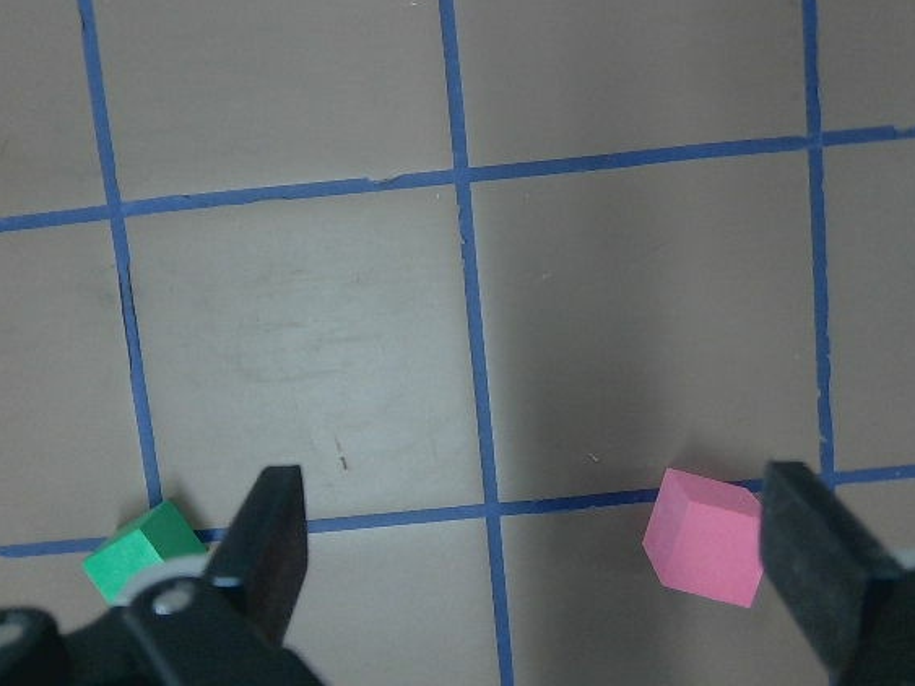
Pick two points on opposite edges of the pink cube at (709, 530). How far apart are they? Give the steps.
Actual span: about 7.5 cm
Edge pixels: (693, 593), (722, 481)
Apparent span = sqrt((722 - 693)^2 + (593 - 481)^2) = 116 px
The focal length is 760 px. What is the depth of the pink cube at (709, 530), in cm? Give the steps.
Depth = focal length * actual span / apparent span = 760 * 7.5 / 116 = 49.1 cm
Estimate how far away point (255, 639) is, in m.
0.09
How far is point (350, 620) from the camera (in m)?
0.55
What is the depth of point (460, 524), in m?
0.54
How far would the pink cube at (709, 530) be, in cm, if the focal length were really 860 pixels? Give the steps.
Depth = focal length * actual span / apparent span = 860 * 7.5 / 116 = 55.6 cm
